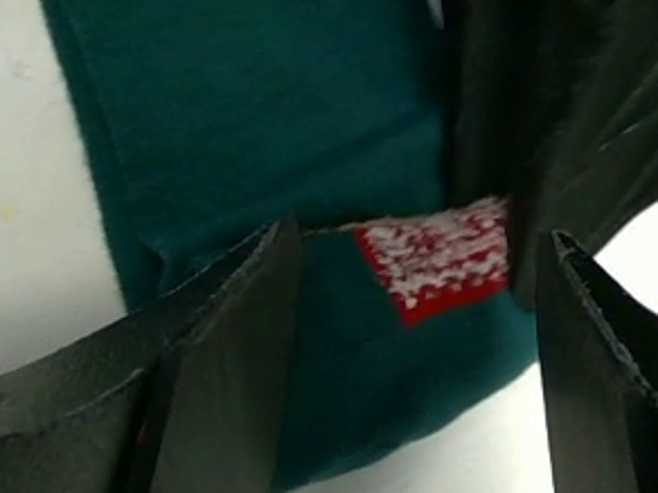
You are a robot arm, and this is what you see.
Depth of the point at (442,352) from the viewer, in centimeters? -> 16.9 cm
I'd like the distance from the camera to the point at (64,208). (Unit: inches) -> 6.2 in
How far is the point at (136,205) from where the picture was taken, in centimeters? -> 16.3 cm
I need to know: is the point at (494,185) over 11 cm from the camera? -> yep
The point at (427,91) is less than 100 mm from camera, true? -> nope
